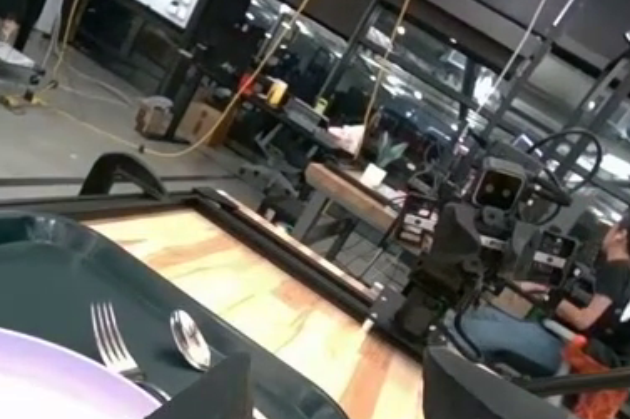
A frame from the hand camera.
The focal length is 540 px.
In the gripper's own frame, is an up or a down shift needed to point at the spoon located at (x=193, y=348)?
Down.

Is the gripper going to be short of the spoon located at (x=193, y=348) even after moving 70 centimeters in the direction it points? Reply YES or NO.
NO.

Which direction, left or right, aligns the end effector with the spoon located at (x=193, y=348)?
Left.

